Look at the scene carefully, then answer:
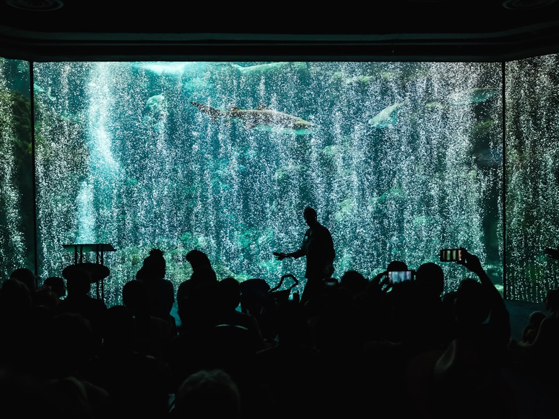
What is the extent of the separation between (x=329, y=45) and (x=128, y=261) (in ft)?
37.3

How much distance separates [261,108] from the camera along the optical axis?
17.4 m

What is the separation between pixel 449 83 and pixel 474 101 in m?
1.73

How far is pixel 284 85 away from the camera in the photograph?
2010 cm

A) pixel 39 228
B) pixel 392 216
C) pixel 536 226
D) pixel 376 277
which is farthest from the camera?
pixel 392 216

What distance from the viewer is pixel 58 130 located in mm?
14881

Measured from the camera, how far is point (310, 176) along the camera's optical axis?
1693 centimetres

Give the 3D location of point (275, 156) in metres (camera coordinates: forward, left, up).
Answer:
(18.00, 0.15, 1.85)

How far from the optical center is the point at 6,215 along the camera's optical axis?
10.8 meters

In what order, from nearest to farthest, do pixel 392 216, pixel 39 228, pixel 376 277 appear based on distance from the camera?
pixel 376 277 → pixel 39 228 → pixel 392 216

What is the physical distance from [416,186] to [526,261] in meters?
8.03

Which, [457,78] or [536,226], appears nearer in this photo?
[536,226]

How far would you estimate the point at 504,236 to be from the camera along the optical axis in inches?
319

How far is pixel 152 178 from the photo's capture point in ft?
60.5

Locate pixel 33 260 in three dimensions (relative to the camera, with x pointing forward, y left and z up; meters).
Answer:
(7.67, 3.66, -0.76)

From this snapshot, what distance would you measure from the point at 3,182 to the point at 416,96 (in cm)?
1146

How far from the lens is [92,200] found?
17966 millimetres

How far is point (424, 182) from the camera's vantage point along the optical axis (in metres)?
15.4

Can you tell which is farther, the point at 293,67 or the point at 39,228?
the point at 293,67

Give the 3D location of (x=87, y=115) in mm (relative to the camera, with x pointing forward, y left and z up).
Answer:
(18042, 6720, 3293)

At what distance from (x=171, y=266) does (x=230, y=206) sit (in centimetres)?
333

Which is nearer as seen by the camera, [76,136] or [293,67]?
[76,136]

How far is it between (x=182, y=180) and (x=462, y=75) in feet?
34.7
